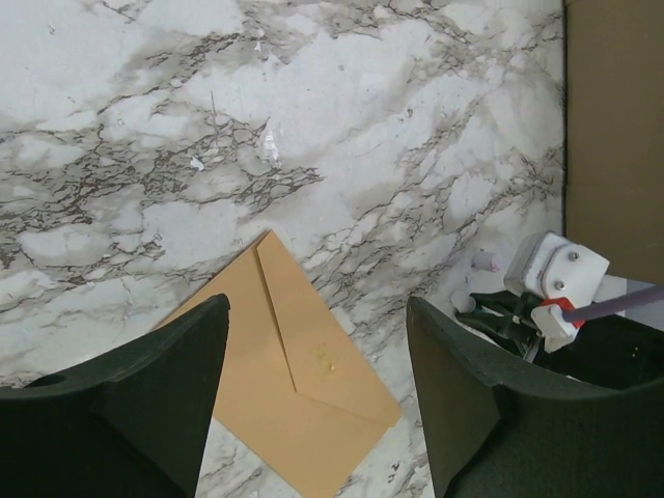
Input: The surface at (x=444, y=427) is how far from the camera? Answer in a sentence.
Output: Along the camera's viewing axis, the surface at (x=444, y=427) is 3.9 inches out.
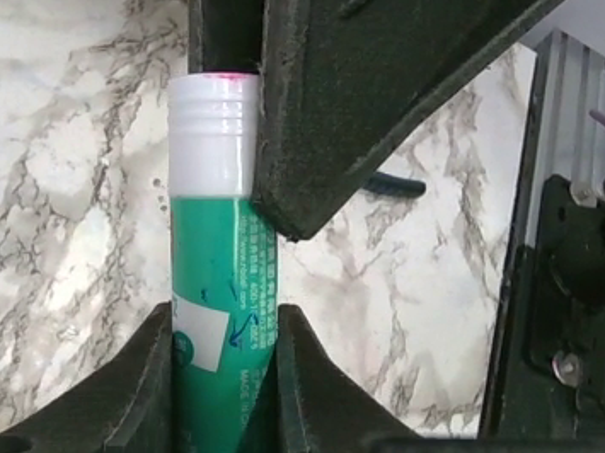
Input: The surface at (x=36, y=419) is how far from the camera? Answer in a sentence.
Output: Along the camera's viewing axis, the surface at (x=36, y=419) is 3.1 inches out.
